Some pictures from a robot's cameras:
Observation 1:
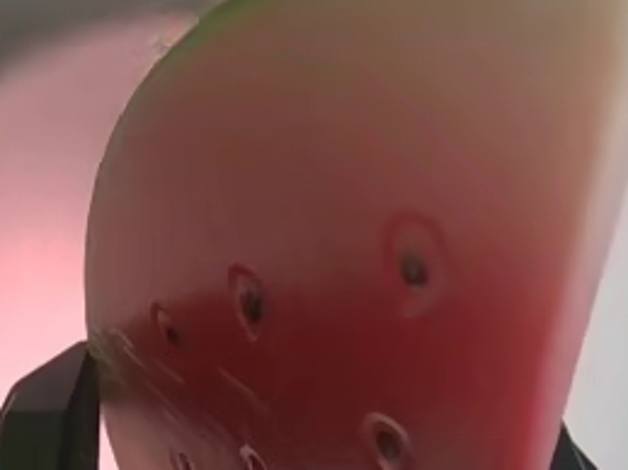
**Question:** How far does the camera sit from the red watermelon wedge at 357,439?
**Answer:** 9.0 cm

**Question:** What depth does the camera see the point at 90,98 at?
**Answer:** 20.6 cm

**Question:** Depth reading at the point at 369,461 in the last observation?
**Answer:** 9.0 cm

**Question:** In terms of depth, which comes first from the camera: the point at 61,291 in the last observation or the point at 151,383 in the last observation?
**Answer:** The point at 151,383 in the last observation

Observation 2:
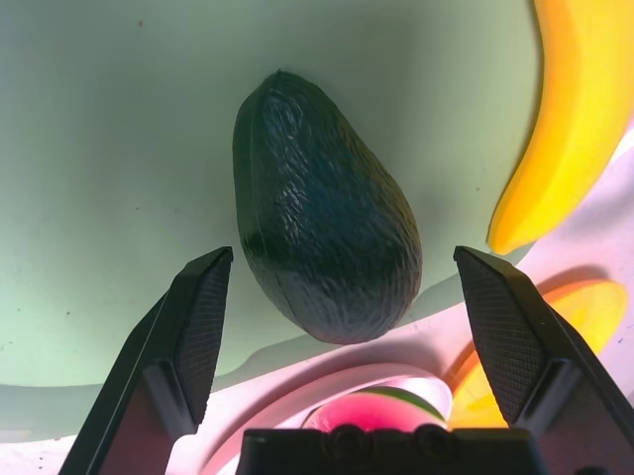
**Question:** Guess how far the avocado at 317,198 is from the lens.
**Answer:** 11.1 cm

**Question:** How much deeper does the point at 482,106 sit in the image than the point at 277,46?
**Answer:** 4.4 cm

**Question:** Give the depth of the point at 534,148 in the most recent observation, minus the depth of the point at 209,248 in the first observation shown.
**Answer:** 8.4 cm

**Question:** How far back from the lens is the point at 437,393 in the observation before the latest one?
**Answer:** 8.1 cm

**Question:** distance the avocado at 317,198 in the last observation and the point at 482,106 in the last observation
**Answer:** 10.6 cm

